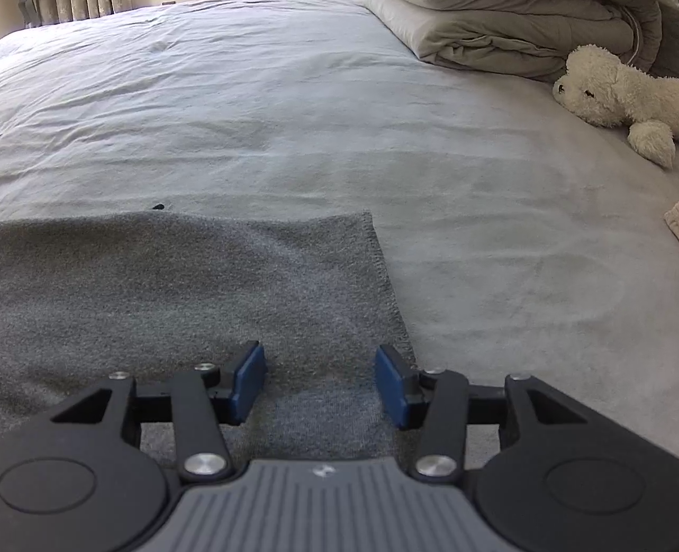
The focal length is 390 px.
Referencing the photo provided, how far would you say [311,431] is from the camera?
138 millimetres

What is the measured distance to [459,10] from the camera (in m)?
0.480

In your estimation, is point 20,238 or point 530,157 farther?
point 530,157

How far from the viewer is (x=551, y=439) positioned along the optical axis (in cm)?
6.1

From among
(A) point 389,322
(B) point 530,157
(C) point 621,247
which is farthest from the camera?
(B) point 530,157

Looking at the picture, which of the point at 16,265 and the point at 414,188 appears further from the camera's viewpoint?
the point at 414,188

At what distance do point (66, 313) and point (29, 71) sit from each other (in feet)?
2.673

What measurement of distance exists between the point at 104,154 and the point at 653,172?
595 mm

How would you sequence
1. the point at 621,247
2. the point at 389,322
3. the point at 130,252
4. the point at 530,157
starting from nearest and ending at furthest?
the point at 389,322
the point at 130,252
the point at 621,247
the point at 530,157

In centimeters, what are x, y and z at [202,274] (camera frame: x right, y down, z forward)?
(-7.4, 0.0, 20.3)

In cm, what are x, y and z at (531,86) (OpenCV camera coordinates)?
(29.1, -27.8, 48.8)

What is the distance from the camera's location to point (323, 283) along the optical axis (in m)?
0.204

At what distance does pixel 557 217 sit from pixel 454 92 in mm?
241

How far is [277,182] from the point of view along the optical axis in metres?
0.285

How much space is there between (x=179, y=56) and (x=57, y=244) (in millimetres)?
468

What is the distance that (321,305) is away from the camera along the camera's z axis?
7.57 inches

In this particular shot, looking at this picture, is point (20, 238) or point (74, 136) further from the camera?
point (74, 136)

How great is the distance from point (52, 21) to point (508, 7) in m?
2.607

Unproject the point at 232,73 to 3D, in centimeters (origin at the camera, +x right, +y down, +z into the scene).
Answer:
(-13.9, -26.7, 45.7)

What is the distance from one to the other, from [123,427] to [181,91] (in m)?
0.456

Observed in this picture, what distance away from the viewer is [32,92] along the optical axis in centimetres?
46.4

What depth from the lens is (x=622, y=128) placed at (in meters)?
0.417

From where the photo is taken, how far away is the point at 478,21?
18.79 inches
